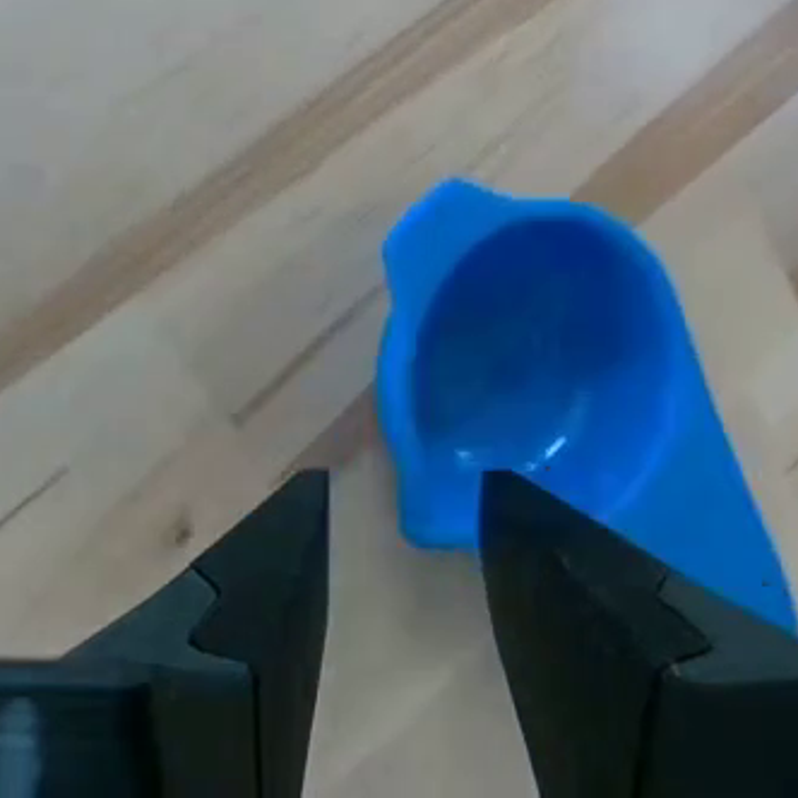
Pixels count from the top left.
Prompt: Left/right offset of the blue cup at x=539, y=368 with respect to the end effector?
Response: Right: 2.2 cm

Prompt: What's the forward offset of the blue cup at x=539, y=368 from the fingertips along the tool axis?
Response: About 2.6 cm

